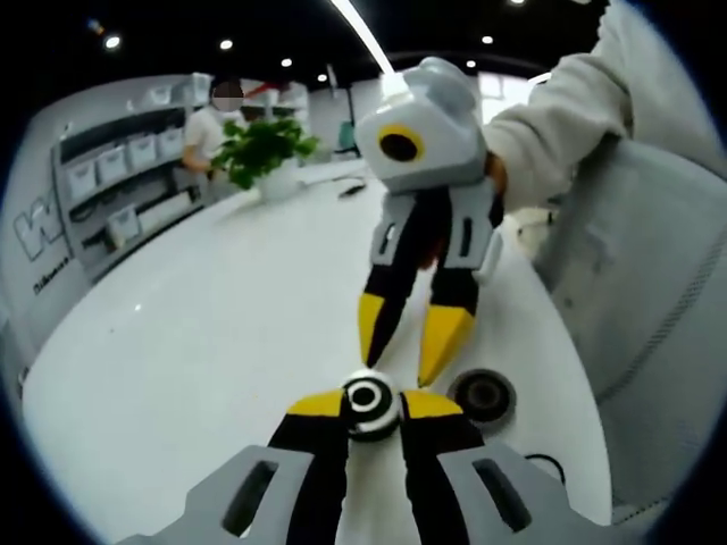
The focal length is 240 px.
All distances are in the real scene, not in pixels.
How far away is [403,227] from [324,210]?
1.285 ft

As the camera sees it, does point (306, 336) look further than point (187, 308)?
No

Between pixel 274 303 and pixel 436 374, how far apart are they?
0.600 feet

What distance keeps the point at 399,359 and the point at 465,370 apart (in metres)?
0.048

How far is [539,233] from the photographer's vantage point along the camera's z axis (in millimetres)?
1918

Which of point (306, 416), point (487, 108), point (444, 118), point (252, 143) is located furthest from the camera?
point (487, 108)

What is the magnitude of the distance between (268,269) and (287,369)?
0.182 metres

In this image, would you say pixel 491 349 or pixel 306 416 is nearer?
pixel 306 416

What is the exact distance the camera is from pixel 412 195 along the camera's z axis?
168 mm

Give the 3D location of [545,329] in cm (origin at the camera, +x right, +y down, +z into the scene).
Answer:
(15.1, 4.4, 16.3)

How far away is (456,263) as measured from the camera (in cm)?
13.0

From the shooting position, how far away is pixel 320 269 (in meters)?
0.290

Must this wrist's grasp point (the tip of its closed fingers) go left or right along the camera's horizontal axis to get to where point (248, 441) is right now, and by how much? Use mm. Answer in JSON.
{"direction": "left", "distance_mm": 82}

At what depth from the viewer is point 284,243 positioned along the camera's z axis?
1.252 ft

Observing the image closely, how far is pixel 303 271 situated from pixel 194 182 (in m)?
3.002

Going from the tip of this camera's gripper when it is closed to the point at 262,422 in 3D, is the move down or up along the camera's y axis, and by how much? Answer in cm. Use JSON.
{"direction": "down", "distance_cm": 3.7}

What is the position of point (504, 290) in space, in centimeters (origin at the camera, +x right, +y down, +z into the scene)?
(13.6, 1.2, 21.6)

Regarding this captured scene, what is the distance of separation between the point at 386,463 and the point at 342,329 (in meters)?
0.116

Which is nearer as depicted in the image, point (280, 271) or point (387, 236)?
point (387, 236)

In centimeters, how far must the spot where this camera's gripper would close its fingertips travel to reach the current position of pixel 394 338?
7.1

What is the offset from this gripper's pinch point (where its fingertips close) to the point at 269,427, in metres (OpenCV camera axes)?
(-0.068, 0.038, 0.009)

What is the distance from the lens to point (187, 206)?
192.0 centimetres

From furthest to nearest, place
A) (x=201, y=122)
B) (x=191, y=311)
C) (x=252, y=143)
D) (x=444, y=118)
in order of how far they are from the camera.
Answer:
(x=201, y=122) → (x=252, y=143) → (x=191, y=311) → (x=444, y=118)

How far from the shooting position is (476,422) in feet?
0.326

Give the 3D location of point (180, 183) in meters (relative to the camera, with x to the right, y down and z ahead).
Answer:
(-2.206, -1.107, 2.001)

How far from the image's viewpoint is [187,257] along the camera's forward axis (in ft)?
1.381

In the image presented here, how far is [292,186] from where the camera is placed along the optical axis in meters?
0.736
